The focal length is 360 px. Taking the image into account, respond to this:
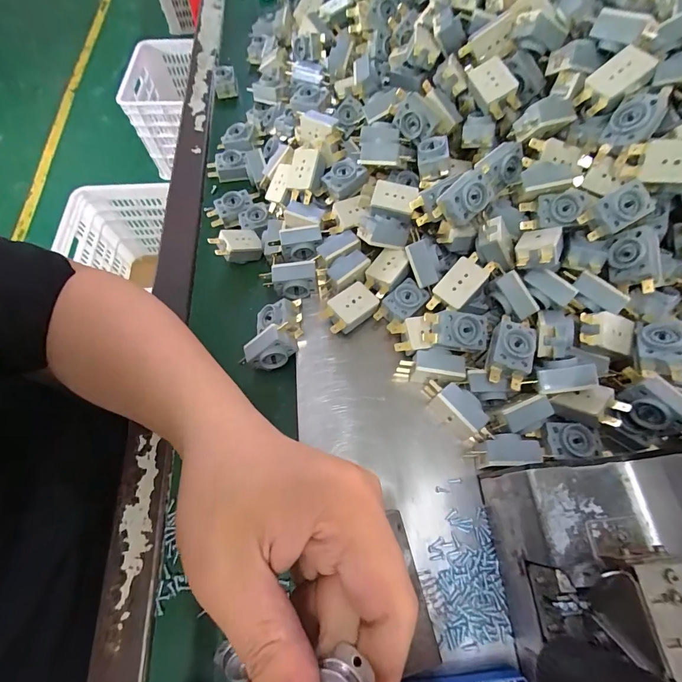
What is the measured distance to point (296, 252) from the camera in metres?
0.32

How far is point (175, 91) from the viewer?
1.59 m

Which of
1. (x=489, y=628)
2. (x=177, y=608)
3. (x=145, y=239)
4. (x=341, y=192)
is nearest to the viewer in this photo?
(x=489, y=628)

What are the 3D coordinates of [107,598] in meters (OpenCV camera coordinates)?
(-0.160, 0.176, 0.248)

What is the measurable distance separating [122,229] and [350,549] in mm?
1403

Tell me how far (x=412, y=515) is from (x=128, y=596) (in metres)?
0.20

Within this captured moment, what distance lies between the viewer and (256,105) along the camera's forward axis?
17.45 inches

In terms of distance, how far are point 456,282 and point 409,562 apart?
19.6 cm

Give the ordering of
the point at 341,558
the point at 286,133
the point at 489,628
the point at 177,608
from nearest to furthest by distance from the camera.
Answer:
the point at 341,558 < the point at 489,628 < the point at 177,608 < the point at 286,133

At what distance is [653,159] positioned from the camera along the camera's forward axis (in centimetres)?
26.1

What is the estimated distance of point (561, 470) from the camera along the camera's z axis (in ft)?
0.62

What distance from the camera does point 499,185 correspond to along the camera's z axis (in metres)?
0.30

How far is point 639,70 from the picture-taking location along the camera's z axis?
0.27 m

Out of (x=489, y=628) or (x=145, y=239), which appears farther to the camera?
(x=145, y=239)

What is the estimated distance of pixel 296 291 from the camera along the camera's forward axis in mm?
313

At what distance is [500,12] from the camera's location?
1.087 feet

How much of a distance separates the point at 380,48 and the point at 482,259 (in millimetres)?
285

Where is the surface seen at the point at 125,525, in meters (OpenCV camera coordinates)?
(-0.158, 0.135, 0.267)

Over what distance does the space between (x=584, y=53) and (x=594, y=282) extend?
0.19 meters

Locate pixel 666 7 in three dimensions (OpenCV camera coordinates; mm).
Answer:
(265, -272, 296)

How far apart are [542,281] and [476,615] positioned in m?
0.23

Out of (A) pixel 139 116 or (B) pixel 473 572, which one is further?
(A) pixel 139 116
